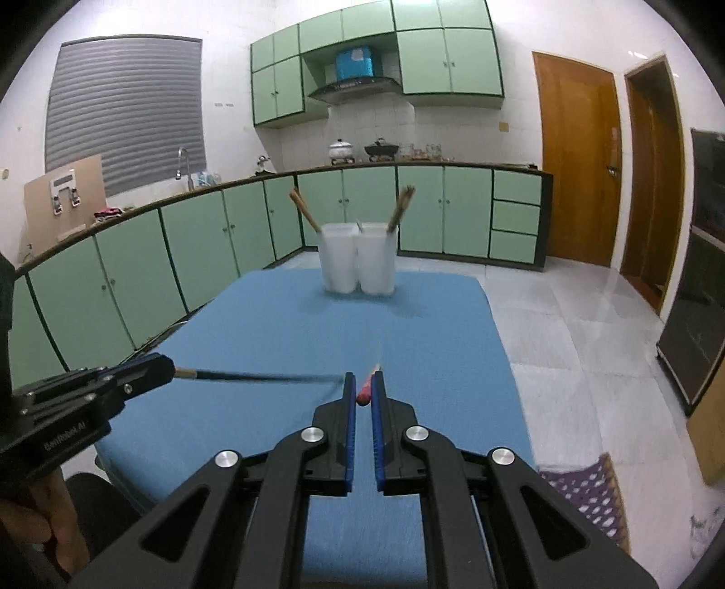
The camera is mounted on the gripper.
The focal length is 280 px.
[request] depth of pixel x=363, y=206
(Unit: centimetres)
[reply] Pixel x=363, y=206 sits about 218 centimetres away.
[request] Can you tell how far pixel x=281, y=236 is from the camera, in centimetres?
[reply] About 225 centimetres from the camera.
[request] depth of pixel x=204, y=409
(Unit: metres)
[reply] Somewhere near 0.29 metres.
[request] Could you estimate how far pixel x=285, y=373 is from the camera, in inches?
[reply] That's 14 inches.
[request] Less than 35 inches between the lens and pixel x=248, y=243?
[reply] nope
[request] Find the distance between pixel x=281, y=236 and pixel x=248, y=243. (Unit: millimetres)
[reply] Somewhere around 417 millimetres.
